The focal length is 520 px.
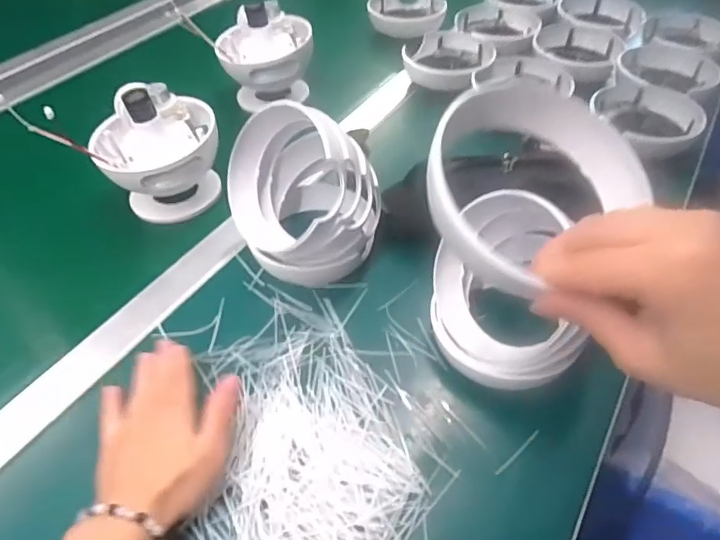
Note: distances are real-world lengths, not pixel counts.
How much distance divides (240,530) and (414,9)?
0.78m

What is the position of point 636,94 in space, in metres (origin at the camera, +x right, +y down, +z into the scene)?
(0.325, -0.205, 0.608)

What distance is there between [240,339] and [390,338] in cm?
12.2

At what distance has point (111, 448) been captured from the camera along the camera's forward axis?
342mm

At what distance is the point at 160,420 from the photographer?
34.7 cm

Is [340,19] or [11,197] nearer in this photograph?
[11,197]

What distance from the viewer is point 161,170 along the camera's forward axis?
19.38 inches

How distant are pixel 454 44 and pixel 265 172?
38.9 centimetres

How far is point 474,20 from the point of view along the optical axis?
78.6 cm

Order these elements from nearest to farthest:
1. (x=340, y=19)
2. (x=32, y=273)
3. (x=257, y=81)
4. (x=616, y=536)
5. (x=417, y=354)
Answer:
(x=417, y=354), (x=616, y=536), (x=257, y=81), (x=32, y=273), (x=340, y=19)

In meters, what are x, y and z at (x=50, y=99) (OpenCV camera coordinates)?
(-0.454, -0.249, 0.791)

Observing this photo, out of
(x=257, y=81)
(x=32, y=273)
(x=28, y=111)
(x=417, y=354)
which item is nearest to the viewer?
(x=417, y=354)

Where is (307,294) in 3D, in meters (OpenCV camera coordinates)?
(-0.045, 0.022, 0.454)

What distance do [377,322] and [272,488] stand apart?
0.511ft

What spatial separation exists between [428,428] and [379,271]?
153mm

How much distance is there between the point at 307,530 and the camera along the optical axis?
31.3cm

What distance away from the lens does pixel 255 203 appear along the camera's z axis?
0.47m

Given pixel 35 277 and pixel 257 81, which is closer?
pixel 257 81

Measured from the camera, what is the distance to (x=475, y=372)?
0.37m

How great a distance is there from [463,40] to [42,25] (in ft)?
4.46

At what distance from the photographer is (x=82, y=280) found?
915 mm

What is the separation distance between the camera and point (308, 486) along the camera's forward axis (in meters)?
0.33

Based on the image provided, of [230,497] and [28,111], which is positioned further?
[28,111]
